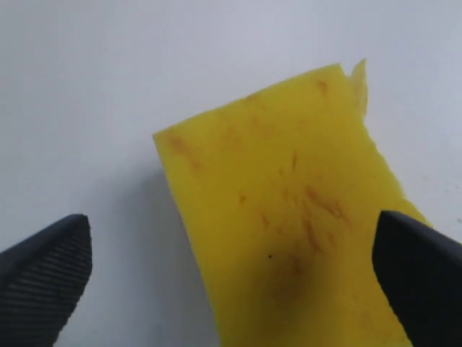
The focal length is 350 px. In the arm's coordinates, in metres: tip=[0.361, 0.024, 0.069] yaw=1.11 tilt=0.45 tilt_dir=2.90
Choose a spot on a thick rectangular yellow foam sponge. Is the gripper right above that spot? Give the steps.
Thick rectangular yellow foam sponge: pixel (289, 217)
Spot straight below the gripper: (241, 237)
Offset right in the image ≈ 0.020 m
Offset up in the image ≈ 0.009 m
Image right, in the arm's axes = (cos(yaw), sin(yaw)) = (cos(1.11), sin(1.11)) = (0.445, 0.896)
Image up, in the arm's axes = (-sin(yaw), cos(yaw)) = (-0.896, 0.445)
Move = offset right × image right + offset up × image up = 0.020 × (0.445, 0.896) + 0.009 × (-0.896, 0.445) = (0.001, 0.022) m
New position = tip + move = (0.361, 0.024) + (0.001, 0.022) = (0.362, 0.046) m
Length of the move = √(0.001² + 0.022²) = 0.022 m
Lined up (within 0.02 m)? 0.022 ≥ 0.02, so no
